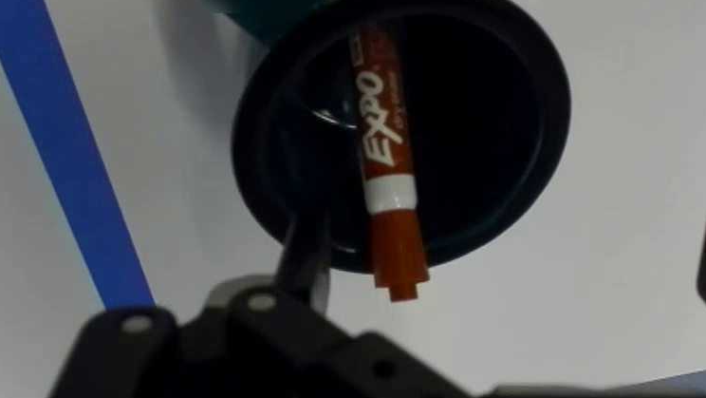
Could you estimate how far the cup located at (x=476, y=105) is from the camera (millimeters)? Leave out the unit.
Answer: 239
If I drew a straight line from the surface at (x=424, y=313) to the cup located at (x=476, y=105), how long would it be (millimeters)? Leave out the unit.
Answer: 177
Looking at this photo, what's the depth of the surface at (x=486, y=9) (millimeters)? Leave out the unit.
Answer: 186
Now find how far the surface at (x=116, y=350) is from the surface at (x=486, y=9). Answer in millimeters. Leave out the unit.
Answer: 131
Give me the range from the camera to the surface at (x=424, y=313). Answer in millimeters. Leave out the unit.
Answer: 388
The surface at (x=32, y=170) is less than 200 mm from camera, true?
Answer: no
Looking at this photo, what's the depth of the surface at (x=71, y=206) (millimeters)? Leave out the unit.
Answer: 320
